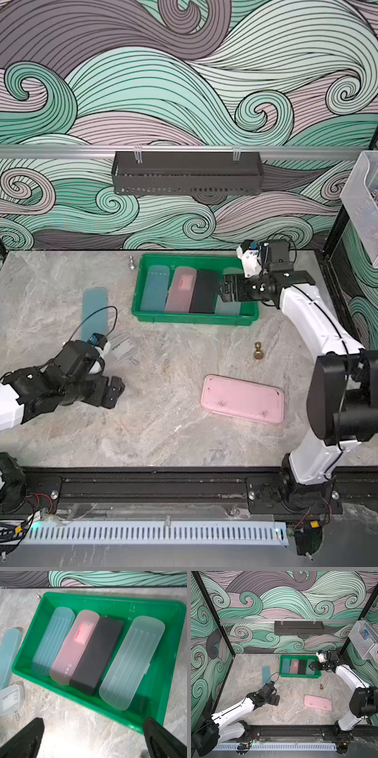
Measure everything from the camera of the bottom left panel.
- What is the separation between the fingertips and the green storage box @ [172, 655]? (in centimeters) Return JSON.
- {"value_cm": 18.8}
